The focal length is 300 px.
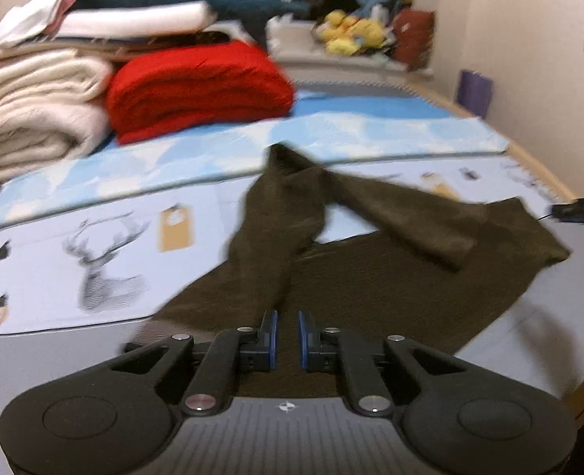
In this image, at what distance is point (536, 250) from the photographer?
509mm

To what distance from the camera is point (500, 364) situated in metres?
0.338

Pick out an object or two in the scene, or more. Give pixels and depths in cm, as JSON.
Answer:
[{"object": "red blanket", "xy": [198, 88], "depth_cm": 72.1}, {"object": "bed", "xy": [59, 348], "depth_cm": 31.2}, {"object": "dark brown pants", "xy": [376, 281], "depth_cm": 43.2}]

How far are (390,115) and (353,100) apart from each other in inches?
7.00

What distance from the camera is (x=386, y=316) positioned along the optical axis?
1.245 feet

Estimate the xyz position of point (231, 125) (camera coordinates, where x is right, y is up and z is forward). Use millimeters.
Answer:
(-179, 333, 830)

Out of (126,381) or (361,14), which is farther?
(361,14)

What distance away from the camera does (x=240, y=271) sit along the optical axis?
1.269 feet

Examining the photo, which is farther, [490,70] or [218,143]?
[490,70]

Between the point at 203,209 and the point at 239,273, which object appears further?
the point at 203,209

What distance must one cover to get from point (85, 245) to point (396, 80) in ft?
5.236

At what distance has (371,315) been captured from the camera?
0.379 m

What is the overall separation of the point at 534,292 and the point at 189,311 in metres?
0.622

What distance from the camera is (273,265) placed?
0.396 metres

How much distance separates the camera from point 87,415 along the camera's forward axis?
1.77 inches

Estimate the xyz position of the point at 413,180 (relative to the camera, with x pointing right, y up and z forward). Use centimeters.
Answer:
(30.1, 14.3, 68.7)

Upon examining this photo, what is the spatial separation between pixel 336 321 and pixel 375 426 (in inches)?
12.87

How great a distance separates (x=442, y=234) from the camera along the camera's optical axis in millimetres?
499
